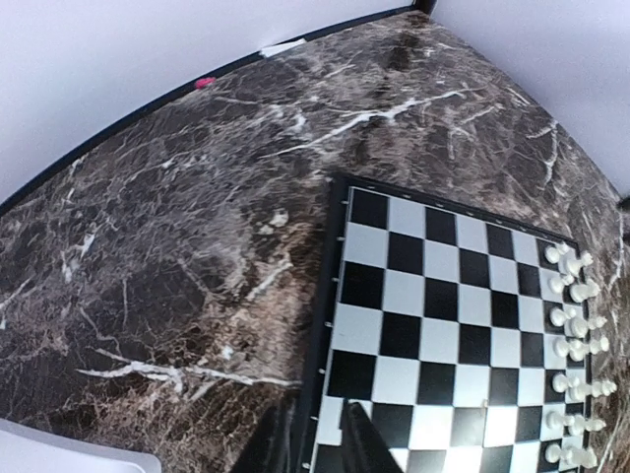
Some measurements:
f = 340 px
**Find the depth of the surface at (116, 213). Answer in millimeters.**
Around 246 mm

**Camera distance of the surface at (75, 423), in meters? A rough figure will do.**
Around 0.18 m

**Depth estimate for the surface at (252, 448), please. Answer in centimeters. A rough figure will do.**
Around 7 cm

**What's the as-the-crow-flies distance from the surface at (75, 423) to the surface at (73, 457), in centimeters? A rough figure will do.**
Around 4 cm

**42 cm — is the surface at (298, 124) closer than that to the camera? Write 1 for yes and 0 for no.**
1

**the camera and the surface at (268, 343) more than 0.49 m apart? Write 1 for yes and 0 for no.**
0

